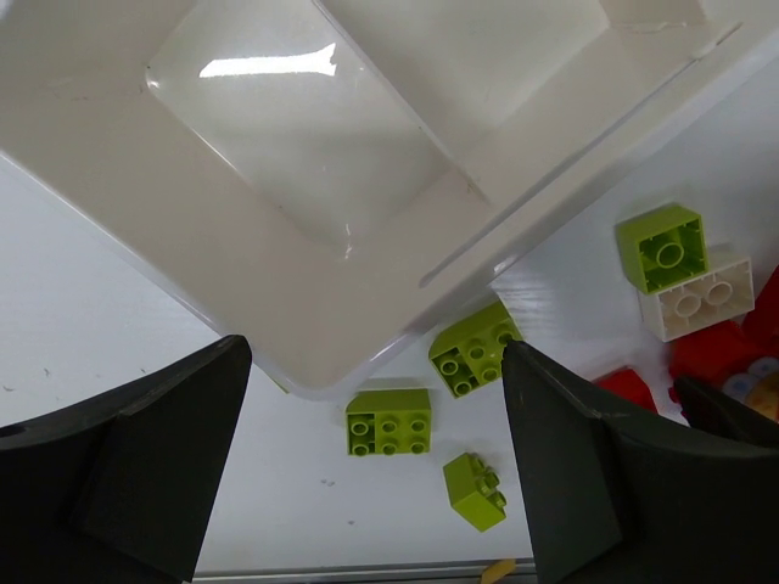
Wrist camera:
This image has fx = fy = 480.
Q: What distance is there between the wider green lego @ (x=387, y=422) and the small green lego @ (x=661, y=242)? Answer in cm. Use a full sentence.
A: The estimated distance from the small green lego @ (x=661, y=242) to the wider green lego @ (x=387, y=422) is 16.4 cm.
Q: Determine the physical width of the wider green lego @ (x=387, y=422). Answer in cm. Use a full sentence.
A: The true width of the wider green lego @ (x=387, y=422) is 4.5 cm.
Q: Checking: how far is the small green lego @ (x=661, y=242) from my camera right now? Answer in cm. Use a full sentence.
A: The camera is separated from the small green lego @ (x=661, y=242) by 22.5 cm.
